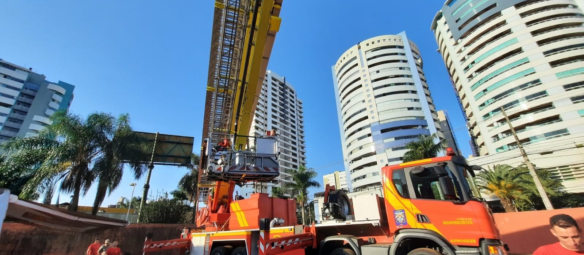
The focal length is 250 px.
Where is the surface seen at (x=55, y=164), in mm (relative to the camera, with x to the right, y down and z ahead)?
(-14603, 2263, 15164)

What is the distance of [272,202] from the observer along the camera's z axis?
781 cm

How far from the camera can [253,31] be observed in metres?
8.28

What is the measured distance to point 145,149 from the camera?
21.4 meters

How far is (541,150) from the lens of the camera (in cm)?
3469

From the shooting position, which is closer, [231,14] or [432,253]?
[432,253]

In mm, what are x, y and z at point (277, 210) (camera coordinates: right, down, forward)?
(-452, 2680, 7898)

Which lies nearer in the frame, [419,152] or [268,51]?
[268,51]

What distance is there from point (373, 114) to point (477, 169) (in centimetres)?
6176

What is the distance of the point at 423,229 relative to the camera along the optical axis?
197 inches

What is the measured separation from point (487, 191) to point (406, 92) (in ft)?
144

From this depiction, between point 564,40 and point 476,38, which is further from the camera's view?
point 476,38

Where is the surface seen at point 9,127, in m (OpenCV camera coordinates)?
(-78.90, 0.05, 68.69)

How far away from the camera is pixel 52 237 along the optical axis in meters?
11.3

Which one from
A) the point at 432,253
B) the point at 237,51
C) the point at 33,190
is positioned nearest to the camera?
the point at 432,253

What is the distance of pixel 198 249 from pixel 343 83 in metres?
74.6

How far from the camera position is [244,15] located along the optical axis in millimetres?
8695

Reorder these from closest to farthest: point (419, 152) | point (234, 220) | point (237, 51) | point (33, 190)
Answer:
point (234, 220) → point (237, 51) → point (33, 190) → point (419, 152)

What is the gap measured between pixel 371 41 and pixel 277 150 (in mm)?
76380

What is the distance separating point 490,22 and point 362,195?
202 ft

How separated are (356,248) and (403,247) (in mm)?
1032

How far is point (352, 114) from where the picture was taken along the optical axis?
70.8 metres

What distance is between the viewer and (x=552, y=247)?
2656 mm
